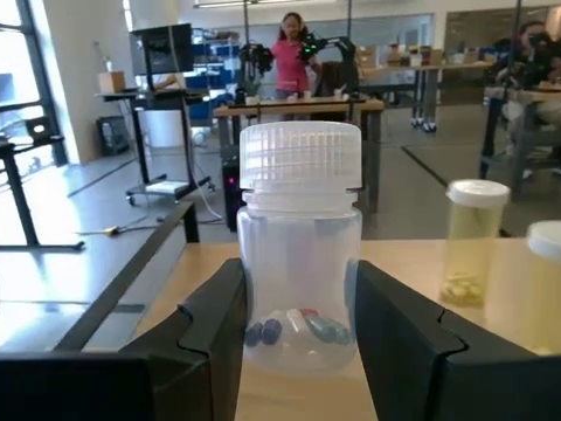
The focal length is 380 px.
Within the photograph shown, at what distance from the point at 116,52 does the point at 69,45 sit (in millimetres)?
796

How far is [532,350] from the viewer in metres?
0.159

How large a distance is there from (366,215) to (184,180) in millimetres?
1822

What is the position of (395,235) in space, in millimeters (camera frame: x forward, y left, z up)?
(2565, -773, -170)

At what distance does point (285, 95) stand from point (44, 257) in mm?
2220

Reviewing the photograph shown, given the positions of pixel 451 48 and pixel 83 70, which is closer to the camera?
pixel 83 70

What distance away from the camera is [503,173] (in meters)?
3.277

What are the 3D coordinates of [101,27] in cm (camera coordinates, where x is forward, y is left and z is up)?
(470.7, 226.9, 231.3)

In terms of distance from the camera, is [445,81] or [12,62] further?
[445,81]

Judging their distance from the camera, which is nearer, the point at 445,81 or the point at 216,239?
the point at 216,239

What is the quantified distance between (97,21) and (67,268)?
3.639 m

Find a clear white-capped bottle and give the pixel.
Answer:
(300, 253)

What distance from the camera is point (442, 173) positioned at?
3582 mm

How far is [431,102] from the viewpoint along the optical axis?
201.06 inches

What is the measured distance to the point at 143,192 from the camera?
321.8cm

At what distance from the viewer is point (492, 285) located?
221 mm

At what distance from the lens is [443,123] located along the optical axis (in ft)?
17.070

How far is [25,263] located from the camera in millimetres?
2458
